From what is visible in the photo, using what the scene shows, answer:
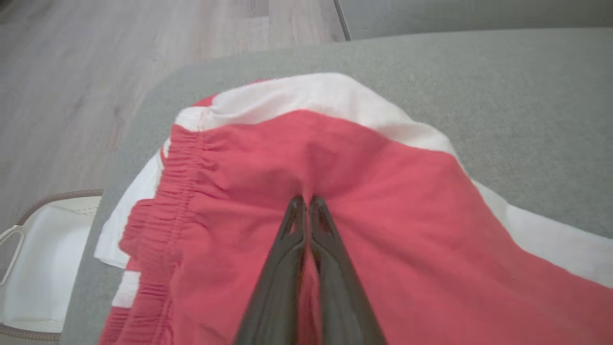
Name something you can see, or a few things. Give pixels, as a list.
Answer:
- white bag (42, 258)
- garment (382, 216)

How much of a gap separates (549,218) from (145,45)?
1.246 metres

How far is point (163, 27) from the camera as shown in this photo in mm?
953

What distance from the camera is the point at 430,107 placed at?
0.190 meters

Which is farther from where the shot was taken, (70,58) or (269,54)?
(70,58)

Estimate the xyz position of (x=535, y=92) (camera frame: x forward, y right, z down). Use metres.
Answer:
(0.189, 0.195, -0.077)

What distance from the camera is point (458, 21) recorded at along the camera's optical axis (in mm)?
388

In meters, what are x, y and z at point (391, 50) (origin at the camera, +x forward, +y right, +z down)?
(0.235, 0.087, -0.135)

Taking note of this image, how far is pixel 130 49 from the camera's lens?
900 mm

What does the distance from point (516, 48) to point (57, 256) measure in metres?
0.796

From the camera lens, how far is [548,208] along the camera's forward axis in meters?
0.143

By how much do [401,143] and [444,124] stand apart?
9.5 centimetres

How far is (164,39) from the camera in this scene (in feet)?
2.992

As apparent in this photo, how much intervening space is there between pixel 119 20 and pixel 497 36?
143.1 centimetres

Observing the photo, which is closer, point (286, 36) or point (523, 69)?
point (523, 69)

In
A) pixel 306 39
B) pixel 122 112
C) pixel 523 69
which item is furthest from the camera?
pixel 306 39

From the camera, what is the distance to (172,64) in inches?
32.75

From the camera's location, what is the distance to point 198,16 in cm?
97.4
